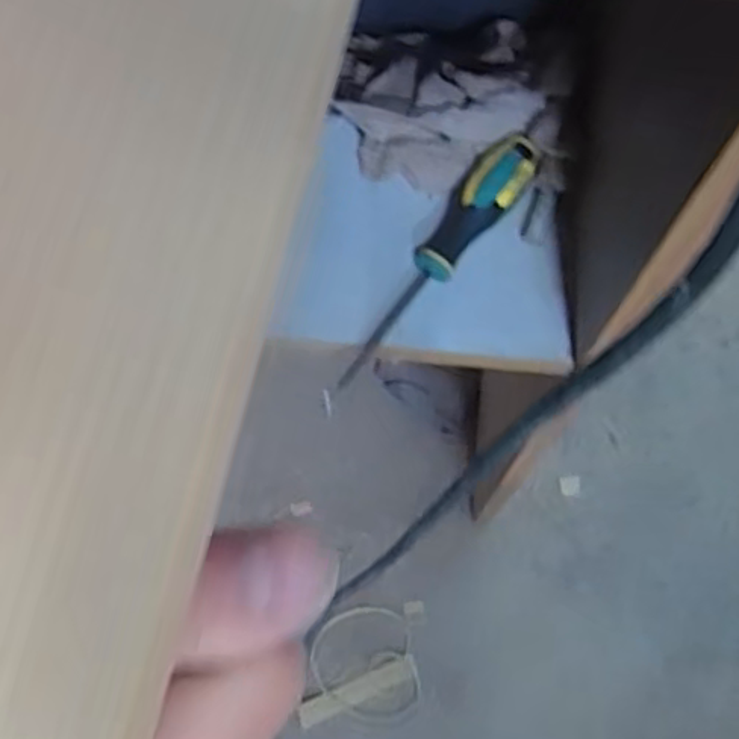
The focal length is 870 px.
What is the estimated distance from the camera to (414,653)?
3.194 feet

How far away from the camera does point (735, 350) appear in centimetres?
108.0

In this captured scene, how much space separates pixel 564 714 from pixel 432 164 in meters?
0.658

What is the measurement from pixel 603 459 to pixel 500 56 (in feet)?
2.068

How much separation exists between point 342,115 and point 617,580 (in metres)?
0.657

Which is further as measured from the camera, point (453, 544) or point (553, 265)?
point (453, 544)

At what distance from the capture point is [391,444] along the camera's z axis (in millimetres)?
1060

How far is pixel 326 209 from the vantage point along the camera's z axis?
1.856ft

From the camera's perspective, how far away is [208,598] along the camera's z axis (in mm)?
167

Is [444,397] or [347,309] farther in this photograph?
[444,397]

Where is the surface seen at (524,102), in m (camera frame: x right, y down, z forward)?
(0.098, -0.168, 0.535)

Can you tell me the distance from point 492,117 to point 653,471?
0.627 m

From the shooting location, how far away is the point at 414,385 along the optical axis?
41.32 inches

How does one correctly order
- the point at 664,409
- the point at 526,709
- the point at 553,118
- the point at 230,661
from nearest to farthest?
the point at 230,661, the point at 553,118, the point at 526,709, the point at 664,409

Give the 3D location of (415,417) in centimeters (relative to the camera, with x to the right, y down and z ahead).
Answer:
(5.6, 5.6, 105.5)

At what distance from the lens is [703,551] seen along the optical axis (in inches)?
39.25

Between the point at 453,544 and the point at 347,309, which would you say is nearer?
the point at 347,309

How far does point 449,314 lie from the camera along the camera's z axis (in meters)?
0.537

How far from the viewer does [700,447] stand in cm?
104.6

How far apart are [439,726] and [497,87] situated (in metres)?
0.686

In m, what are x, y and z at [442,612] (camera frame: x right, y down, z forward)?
(0.081, 0.266, 0.989)

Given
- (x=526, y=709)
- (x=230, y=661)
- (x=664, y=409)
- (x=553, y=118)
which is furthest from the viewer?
(x=664, y=409)

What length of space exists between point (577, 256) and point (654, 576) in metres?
0.577
